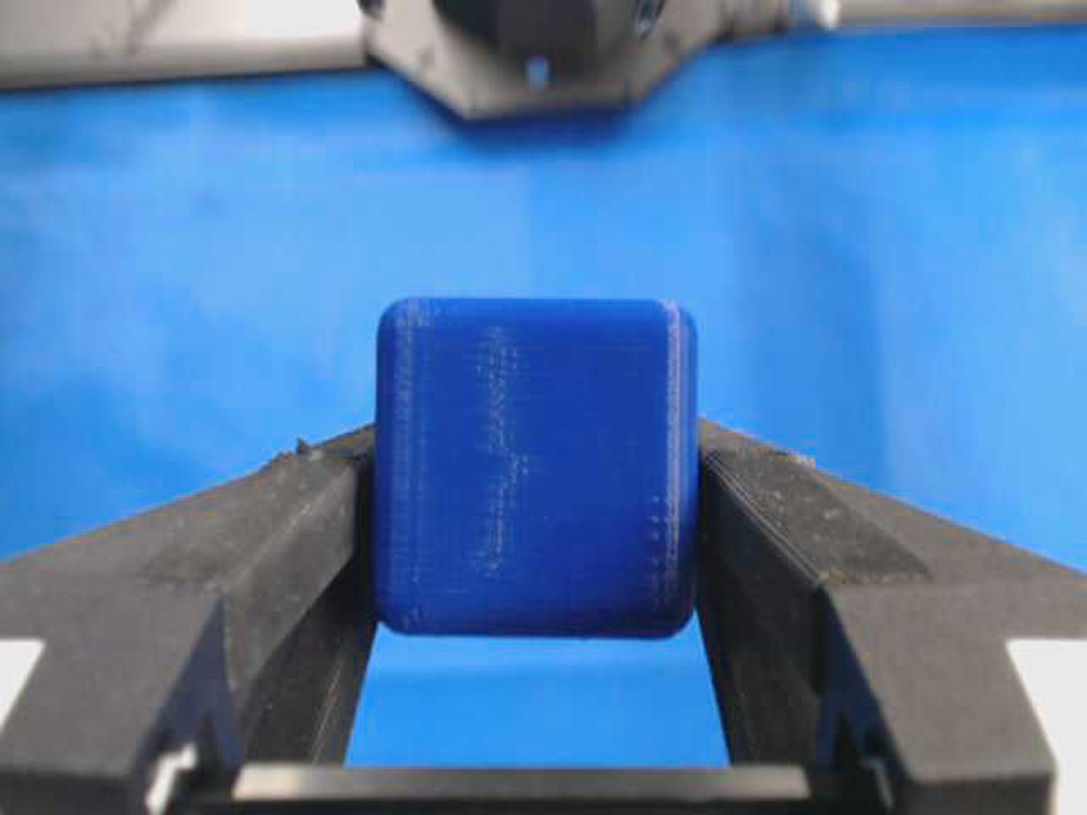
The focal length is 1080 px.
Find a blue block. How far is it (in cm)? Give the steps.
Pixel: (537, 474)
Opposite edges: (534, 633), (537, 300)
Size in the image = √((537 − 534)² + (633 − 300)²) = 333 px
Physical size ≈ 4.0 cm
Distance from the camera = focal length × physical size / size in the image = 1080 × 4.0 / 333 = 13.0 cm
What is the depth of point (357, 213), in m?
0.54
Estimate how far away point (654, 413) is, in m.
0.13
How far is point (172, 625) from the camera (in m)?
0.09
